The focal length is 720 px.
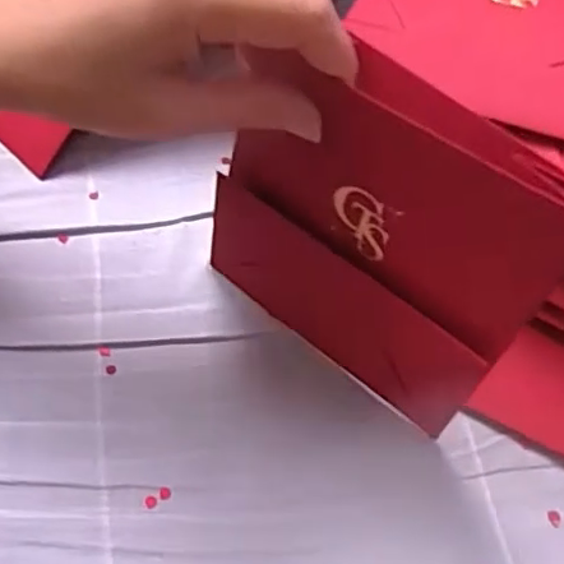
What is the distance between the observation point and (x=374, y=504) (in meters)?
0.315

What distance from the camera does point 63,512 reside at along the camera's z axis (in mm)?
301

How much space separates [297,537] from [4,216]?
221 mm

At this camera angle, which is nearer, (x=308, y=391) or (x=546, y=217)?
(x=546, y=217)

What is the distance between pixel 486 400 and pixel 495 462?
2.8cm

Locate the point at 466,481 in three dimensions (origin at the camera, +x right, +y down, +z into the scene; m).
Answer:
(0.082, 0.089, 0.323)

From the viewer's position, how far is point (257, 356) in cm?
34.5

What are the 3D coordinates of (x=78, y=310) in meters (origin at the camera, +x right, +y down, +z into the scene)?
(-0.101, 0.014, 0.350)

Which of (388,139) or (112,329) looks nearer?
(388,139)

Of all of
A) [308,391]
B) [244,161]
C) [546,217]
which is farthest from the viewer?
[308,391]

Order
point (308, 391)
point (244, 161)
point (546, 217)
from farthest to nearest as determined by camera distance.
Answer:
point (308, 391) > point (244, 161) > point (546, 217)

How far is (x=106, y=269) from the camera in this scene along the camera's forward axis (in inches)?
14.21

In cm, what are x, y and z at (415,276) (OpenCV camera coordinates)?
(5.1, -0.2, 28.1)

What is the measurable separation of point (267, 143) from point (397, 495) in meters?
0.162

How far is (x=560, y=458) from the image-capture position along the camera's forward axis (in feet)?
1.084

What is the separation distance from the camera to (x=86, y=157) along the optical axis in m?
0.400

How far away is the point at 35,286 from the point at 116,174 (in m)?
0.081

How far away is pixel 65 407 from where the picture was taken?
324 millimetres

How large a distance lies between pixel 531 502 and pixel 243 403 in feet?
0.442

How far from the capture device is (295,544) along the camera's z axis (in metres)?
0.302

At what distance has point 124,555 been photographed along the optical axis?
11.56 inches

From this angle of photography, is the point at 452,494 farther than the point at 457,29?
No

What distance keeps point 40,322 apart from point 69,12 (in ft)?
0.525
